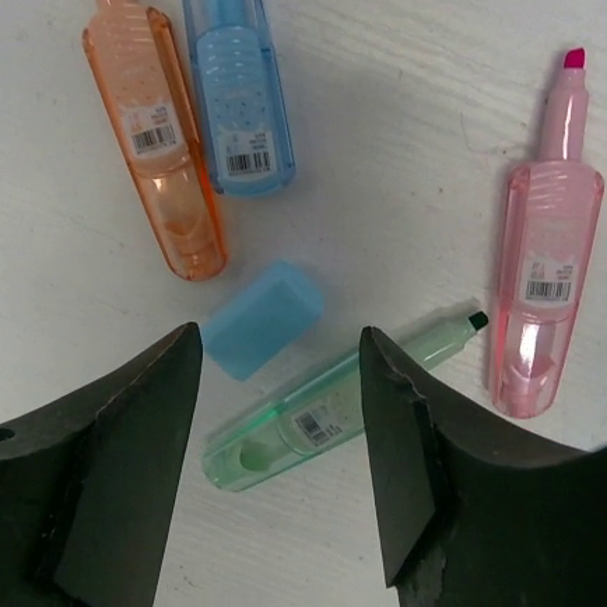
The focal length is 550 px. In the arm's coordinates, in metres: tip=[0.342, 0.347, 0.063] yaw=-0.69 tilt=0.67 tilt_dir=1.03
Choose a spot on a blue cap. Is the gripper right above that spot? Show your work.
Blue cap: at (281, 305)
Where the gripper would land: (294, 309)
Offset right in the image ≈ -0.003 m
Offset up in the image ≈ 0.001 m
Image right, in the arm's axes = (cos(yaw), sin(yaw)) = (cos(-0.69), sin(-0.69)) = (0.771, -0.637)
Image up, in the arm's axes = (-sin(yaw), cos(yaw)) = (0.637, 0.771)
Move = offset right × image right + offset up × image up = -0.003 × (0.771, -0.637) + 0.001 × (0.637, 0.771) = (-0.002, 0.003) m
Goal = tip + move = (0.342, 0.347) + (-0.002, 0.003) = (0.340, 0.350) m
Length of the move = √((-0.002)² + 0.003²) = 0.004 m
Lined up (within 0.02 m)? 0.004 < 0.02, so yes
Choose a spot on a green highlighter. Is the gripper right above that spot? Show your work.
Green highlighter: at (312, 414)
Where the gripper would land: (294, 309)
Offset right in the image ≈ 0.006 m
Offset up in the image ≈ -0.038 m
Image right, in the arm's axes = (cos(yaw), sin(yaw)) = (cos(-0.69), sin(-0.69)) = (0.771, -0.637)
Image up, in the arm's axes = (-sin(yaw), cos(yaw)) = (0.637, 0.771)
Move = offset right × image right + offset up × image up = 0.006 × (0.771, -0.637) + (-0.038) × (0.637, 0.771) = (-0.020, -0.033) m
Goal = tip + move = (0.342, 0.347) + (-0.020, -0.033) = (0.322, 0.314) m
Length of the move = √((-0.020)² + (-0.033)²) = 0.039 m
Lined up (within 0.02 m)? 0.039 ≥ 0.02, so no
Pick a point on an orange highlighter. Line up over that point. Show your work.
Orange highlighter: at (129, 39)
Where the gripper would land: (294, 309)
Offset right in the image ≈ -0.048 m
Offset up in the image ≈ 0.082 m
Image right, in the arm's axes = (cos(yaw), sin(yaw)) = (cos(-0.69), sin(-0.69)) = (0.771, -0.637)
Image up, in the arm's axes = (-sin(yaw), cos(yaw)) = (0.637, 0.771)
Move = offset right × image right + offset up × image up = -0.048 × (0.771, -0.637) + 0.082 × (0.637, 0.771) = (0.015, 0.094) m
Goal = tip + move = (0.342, 0.347) + (0.015, 0.094) = (0.357, 0.441) m
Length of the move = √(0.015² + 0.094²) = 0.095 m
Lined up before the move (within 0.02 m)? 0.095 ≥ 0.02, so no
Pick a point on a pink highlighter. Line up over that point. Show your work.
Pink highlighter: at (555, 193)
Where the gripper would land: (294, 309)
Offset right in the image ≈ 0.078 m
Offset up in the image ≈ 0.039 m
Image right, in the arm's axes = (cos(yaw), sin(yaw)) = (cos(-0.69), sin(-0.69)) = (0.771, -0.637)
Image up, in the arm's axes = (-sin(yaw), cos(yaw)) = (0.637, 0.771)
Move = offset right × image right + offset up × image up = 0.078 × (0.771, -0.637) + 0.039 × (0.637, 0.771) = (0.085, -0.020) m
Goal = tip + move = (0.342, 0.347) + (0.085, -0.020) = (0.427, 0.327) m
Length of the move = √(0.085² + (-0.020)²) = 0.087 m
Lined up before the move (within 0.02 m)? 0.087 ≥ 0.02, so no
